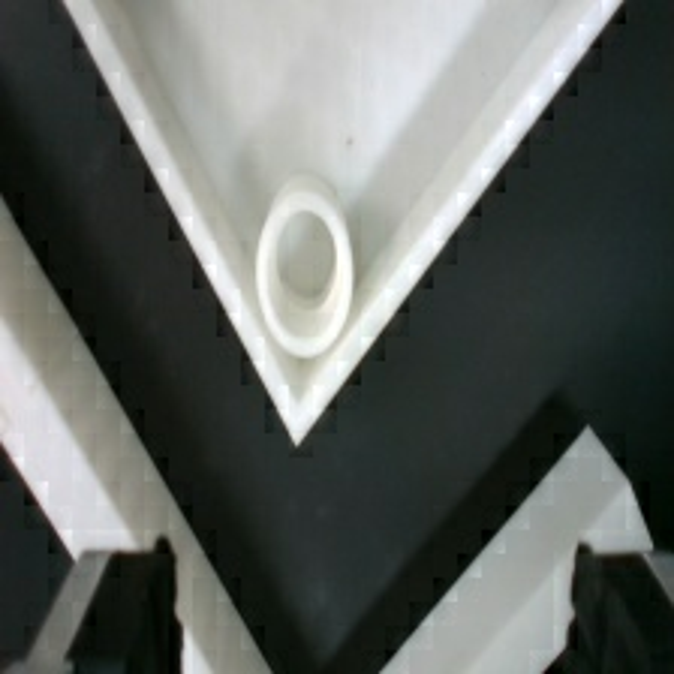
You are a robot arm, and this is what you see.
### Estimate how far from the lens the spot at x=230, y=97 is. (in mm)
174 mm

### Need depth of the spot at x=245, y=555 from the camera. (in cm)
20.6 cm

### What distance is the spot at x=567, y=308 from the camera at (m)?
0.193 m

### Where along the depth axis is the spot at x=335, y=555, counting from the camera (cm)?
20.7 cm

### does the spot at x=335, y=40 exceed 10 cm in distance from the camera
yes

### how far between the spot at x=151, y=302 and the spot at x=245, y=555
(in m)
0.072 m

